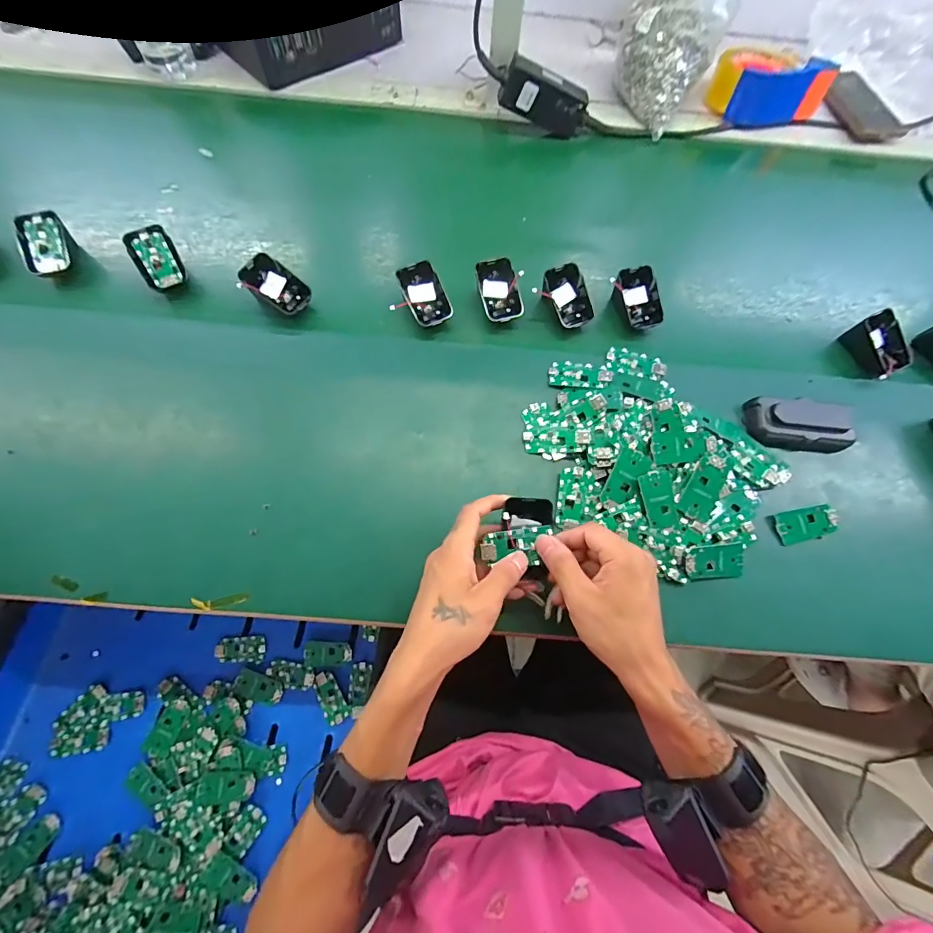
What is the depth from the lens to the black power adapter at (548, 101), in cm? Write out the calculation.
Edges: (504, 77), (584, 120)
Physical size across the view ≈ 12.2 cm
Size in the image = √((584 − 504)² + (120 − 77)²) = 91 px
Focal length ≈ 430 px
Distance = focal length × physical size / size in the image = 430 × 12.2 / 91 = 57.6 cm
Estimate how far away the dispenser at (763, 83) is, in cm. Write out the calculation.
Edges: (710, 82), (823, 100)
Physical size across the view ≈ 16.6 cm
Size in the image = √((823 − 710)² + (100 − 82)²) = 114 px
Distance = focal length × physical size / size in the image = 430 × 16.6 / 114 = 62.6 cm
